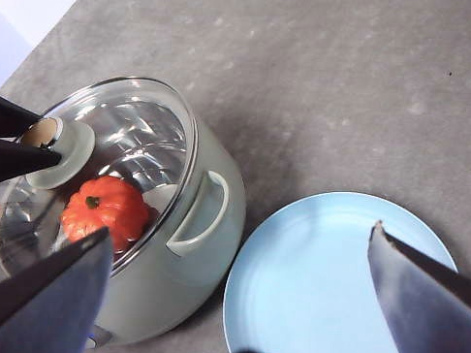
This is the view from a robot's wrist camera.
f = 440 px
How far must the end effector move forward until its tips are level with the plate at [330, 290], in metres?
0.204
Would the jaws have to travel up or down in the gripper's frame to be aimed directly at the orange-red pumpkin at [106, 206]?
down
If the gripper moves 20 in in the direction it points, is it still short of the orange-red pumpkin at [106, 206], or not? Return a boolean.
False
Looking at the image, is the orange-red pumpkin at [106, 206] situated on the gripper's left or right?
left
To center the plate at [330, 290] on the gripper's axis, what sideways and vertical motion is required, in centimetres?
right 8.0 / down 18.3
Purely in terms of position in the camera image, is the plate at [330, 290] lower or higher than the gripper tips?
Lower
